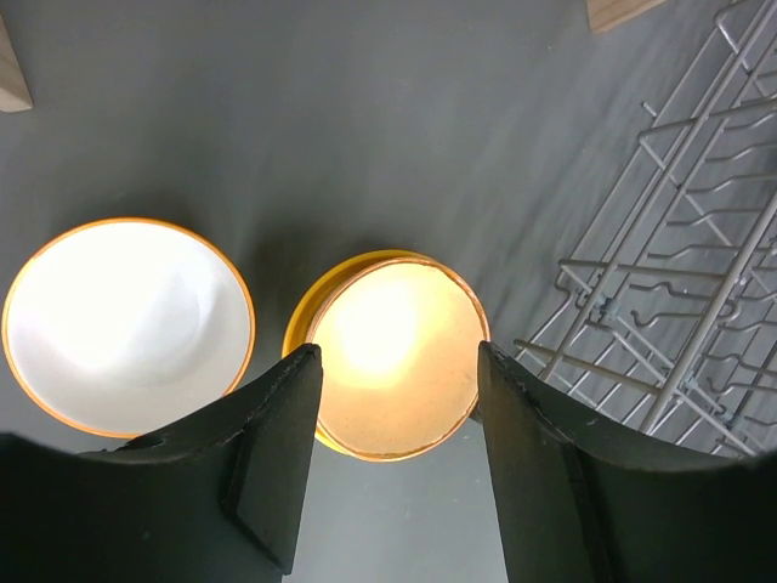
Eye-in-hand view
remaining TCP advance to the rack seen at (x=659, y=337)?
16.0 cm.

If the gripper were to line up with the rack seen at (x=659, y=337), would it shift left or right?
Right.

